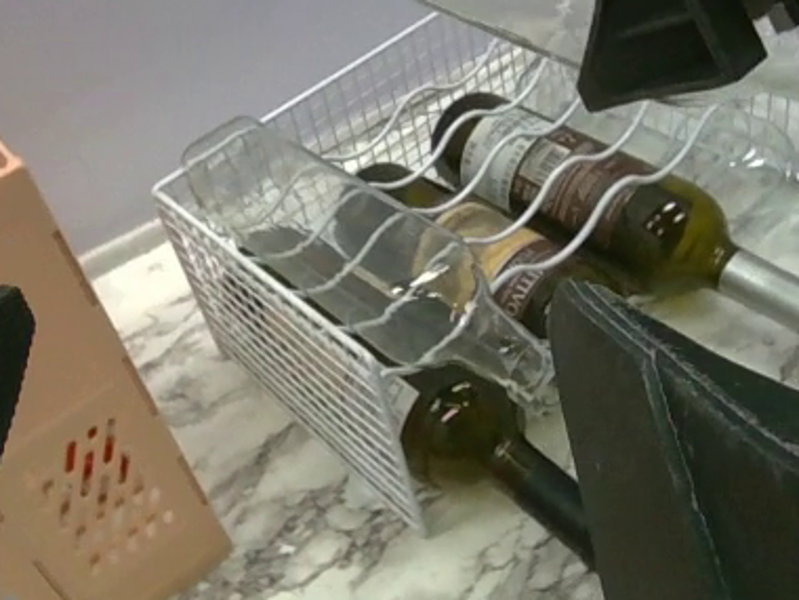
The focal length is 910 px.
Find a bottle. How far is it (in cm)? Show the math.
Pixel: (661, 234)
Edges: (623, 269), (674, 176)
Span in pixels = √((674 − 623)² + (269 − 176)²) = 106 px
Physical span ≈ 6.3 cm
Distance = focal length × physical span ÷ span in pixels = 910 × 6.3 ÷ 106 = 54.1 cm
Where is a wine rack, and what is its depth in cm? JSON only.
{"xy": [308, 375], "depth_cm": 48.7}
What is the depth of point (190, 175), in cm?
53.6
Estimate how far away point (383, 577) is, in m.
0.473
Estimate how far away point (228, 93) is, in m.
0.753
